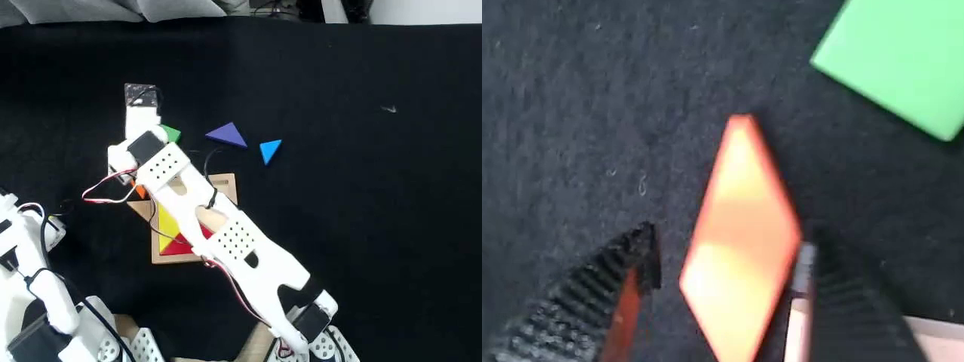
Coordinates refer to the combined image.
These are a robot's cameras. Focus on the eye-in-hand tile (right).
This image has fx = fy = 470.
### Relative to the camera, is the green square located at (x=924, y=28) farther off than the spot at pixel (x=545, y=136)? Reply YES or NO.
NO

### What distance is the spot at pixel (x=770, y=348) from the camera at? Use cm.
around 14.3 centimeters

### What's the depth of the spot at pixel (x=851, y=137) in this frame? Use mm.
around 126 millimeters

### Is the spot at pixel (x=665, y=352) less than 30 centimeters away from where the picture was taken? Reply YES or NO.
YES

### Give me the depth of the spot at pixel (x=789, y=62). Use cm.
around 12.5 centimeters

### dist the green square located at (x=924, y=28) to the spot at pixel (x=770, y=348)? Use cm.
around 9.5 centimeters

